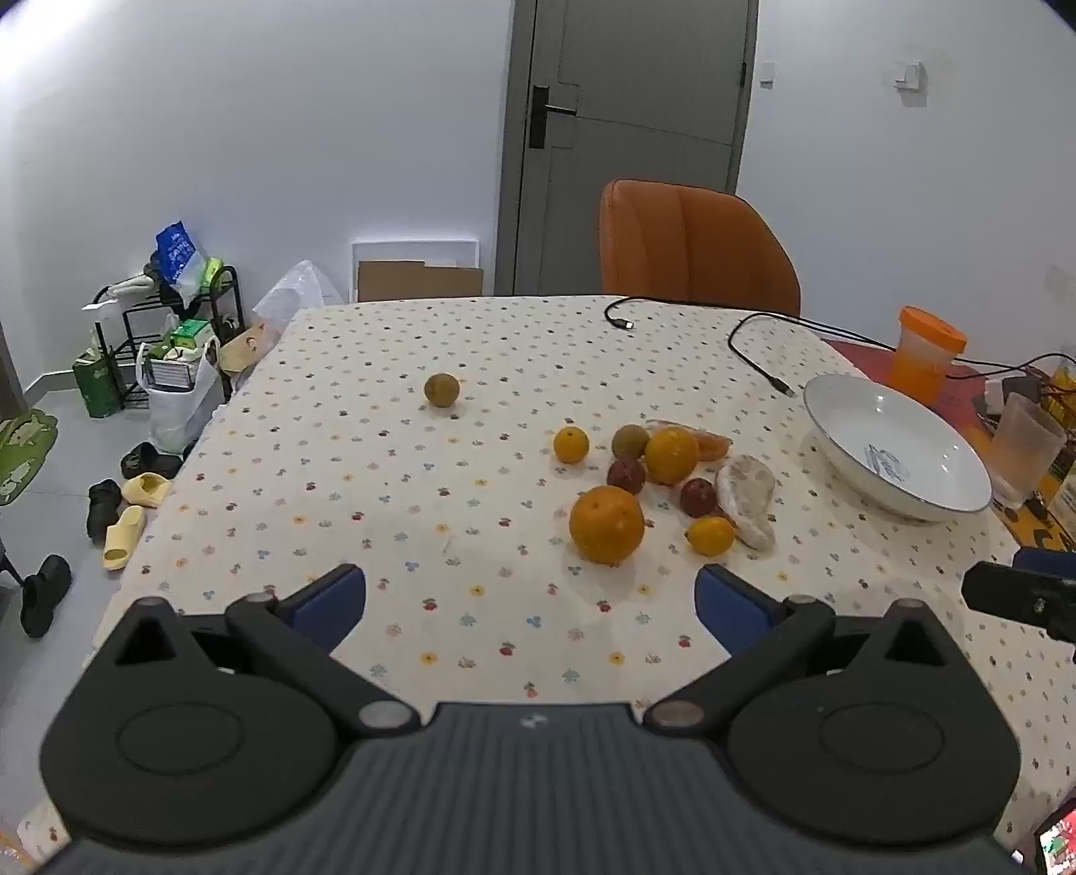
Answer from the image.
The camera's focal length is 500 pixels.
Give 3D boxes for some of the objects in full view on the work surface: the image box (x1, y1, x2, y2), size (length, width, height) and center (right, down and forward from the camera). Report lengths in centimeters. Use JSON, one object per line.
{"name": "orange fruit", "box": [569, 485, 645, 566], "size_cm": [4.0, 2.8, 3.5], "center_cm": [3.6, 5.1, 26.8]}
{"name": "small yellow fruit", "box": [685, 517, 735, 557], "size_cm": [2.9, 1.4, 1.9], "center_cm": [10.1, 6.0, 27.8]}

